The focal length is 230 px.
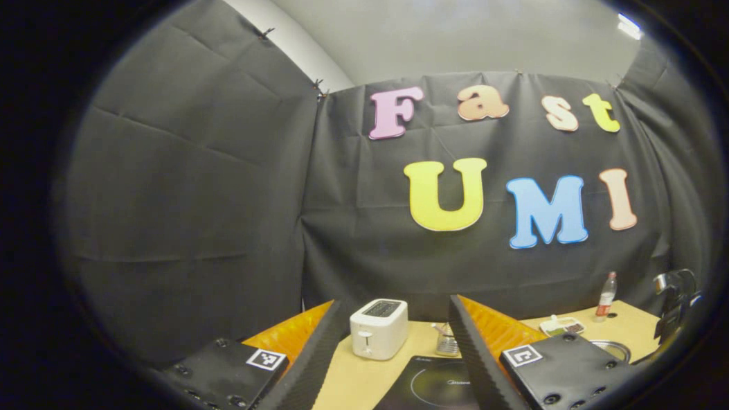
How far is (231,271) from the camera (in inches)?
26.12

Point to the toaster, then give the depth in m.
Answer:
[380, 328], 0.532 m

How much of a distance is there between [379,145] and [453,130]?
385 millimetres

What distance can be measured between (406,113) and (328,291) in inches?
43.57

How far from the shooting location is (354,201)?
1065 millimetres

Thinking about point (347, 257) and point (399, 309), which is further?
point (347, 257)

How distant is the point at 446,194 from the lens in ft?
3.028

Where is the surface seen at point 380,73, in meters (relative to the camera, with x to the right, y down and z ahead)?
(0.157, -1.976, 2.459)

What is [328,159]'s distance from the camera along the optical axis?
1149 mm

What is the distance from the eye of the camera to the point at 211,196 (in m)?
0.642

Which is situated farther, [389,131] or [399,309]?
[389,131]

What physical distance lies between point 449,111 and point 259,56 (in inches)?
42.03

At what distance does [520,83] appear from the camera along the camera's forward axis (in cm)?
83.2

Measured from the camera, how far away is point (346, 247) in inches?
39.35

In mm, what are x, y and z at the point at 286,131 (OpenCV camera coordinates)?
(-403, -417, 1026)

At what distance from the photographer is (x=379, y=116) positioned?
45.01 inches

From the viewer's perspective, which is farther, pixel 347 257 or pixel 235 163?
pixel 347 257

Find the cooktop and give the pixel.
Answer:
(432,398)

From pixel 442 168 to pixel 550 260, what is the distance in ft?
2.265
